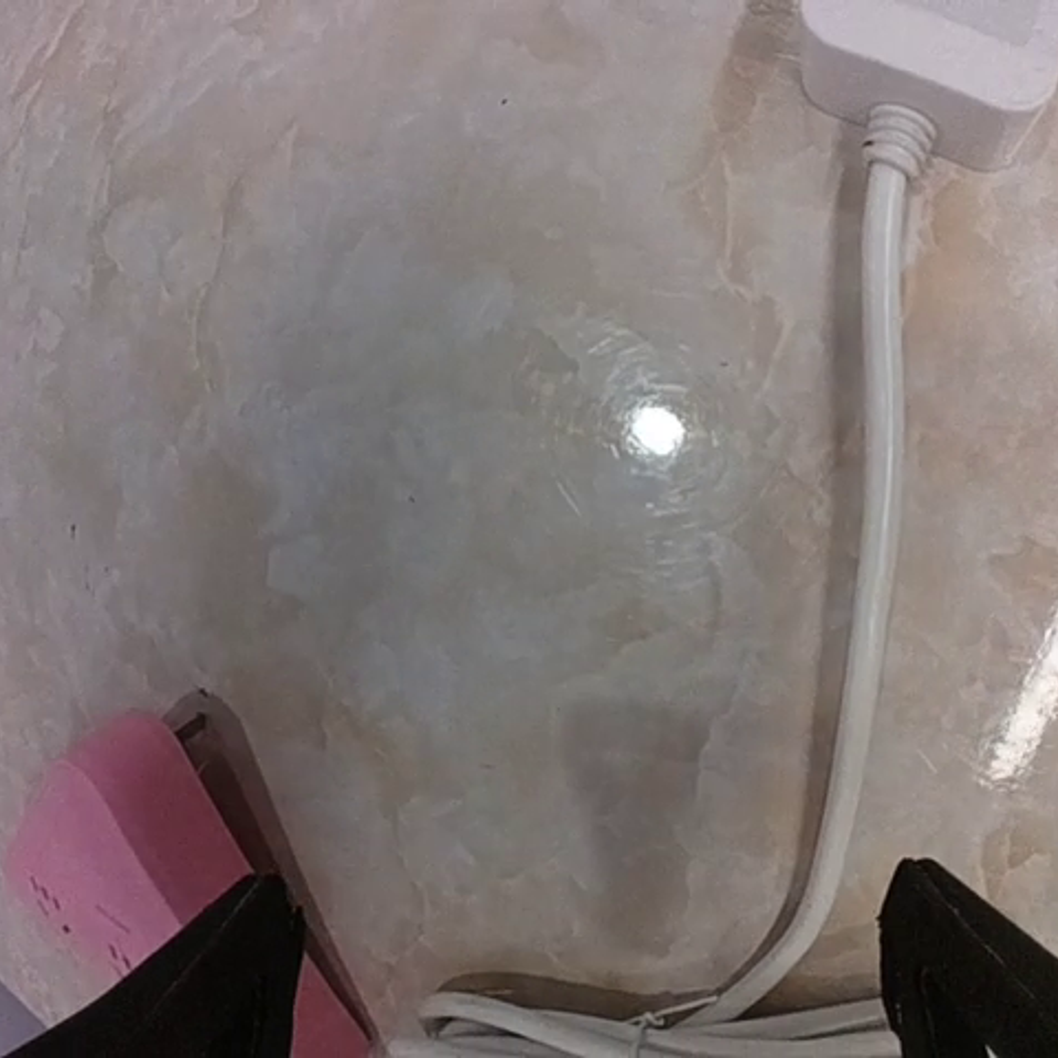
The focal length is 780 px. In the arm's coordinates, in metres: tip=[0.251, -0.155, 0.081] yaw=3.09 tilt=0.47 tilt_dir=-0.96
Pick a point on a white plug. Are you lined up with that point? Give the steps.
White plug: pixel (975, 65)
Spot straight below the gripper: (687, 729)
Error right in the image ≈ 0.060 m
Error up in the image ≈ 0.128 m
Image right, in the arm's axes = (cos(yaw), sin(yaw)) = (cos(3.09), sin(3.09)) = (-0.999, 0.052)
Image up, in the arm's axes = (-sin(yaw), cos(yaw)) = (-0.052, -0.999)
Move = error right × image right + error up × image up = 0.060 × (-0.999, 0.052) + 0.128 × (-0.052, -0.999) = (-0.067, -0.125) m
Goal = tip + move = (0.251, -0.155) + (-0.067, -0.125) = (0.184, -0.280) m
Length of the move = √((-0.067)² + (-0.125)²) = 0.142 m
Lined up (within 0.02 m)? 0.142 ≥ 0.02, so no
